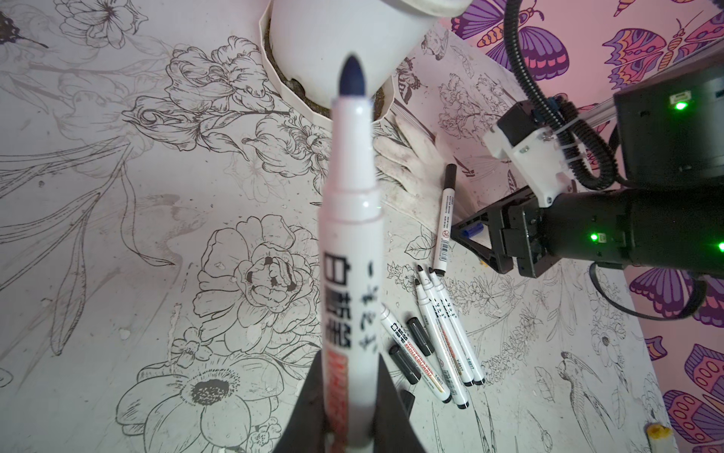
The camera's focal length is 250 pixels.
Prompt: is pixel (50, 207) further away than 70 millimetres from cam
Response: Yes.

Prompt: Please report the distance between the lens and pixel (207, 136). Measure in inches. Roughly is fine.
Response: 9 inches.

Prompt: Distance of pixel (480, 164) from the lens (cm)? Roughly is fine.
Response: 40 centimetres.

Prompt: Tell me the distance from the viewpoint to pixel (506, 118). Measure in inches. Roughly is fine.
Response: 10 inches.

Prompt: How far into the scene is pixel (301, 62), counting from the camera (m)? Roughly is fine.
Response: 0.24 metres.

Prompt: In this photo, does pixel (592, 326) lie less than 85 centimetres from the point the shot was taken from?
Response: Yes.

